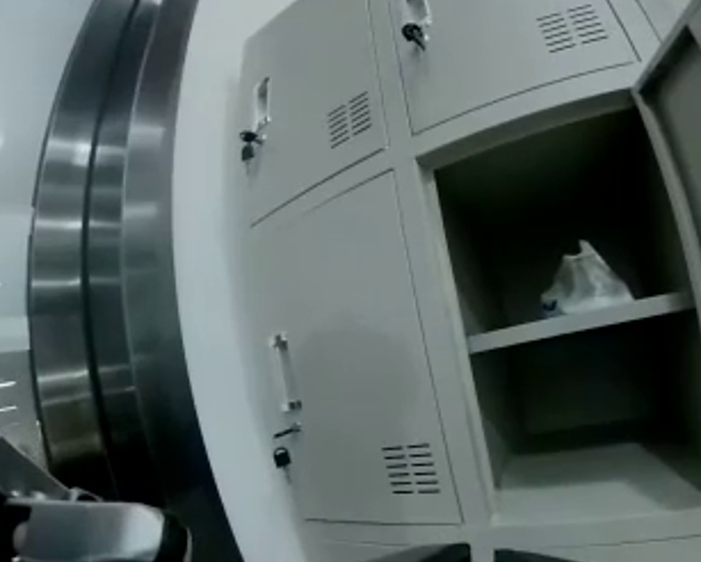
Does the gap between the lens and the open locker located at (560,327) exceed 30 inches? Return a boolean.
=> False
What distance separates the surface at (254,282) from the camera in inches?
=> 22.5 inches
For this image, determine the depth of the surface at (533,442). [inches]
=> 22.0 inches
